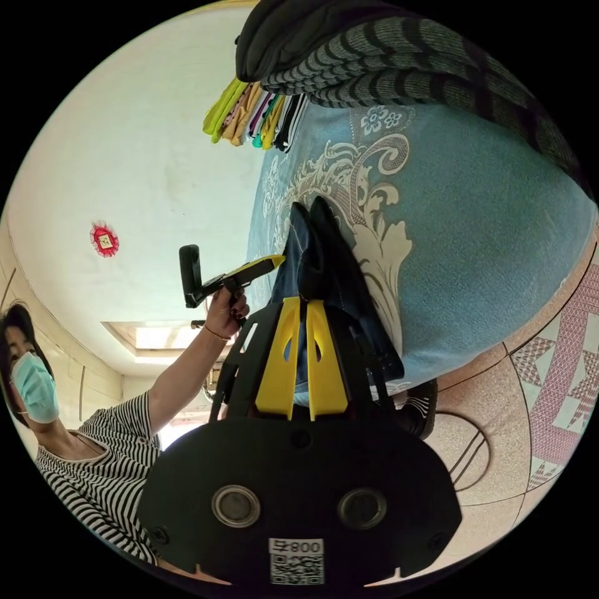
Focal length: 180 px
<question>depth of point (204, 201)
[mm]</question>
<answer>~1027 mm</answer>
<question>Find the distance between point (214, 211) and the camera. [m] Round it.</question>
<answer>~1.13 m</answer>
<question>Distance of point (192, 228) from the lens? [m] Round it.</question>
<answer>~1.16 m</answer>
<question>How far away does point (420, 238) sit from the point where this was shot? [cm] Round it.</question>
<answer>~13 cm</answer>
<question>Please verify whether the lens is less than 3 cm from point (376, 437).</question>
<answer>No</answer>
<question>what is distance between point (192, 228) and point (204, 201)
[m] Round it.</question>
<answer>~0.25 m</answer>
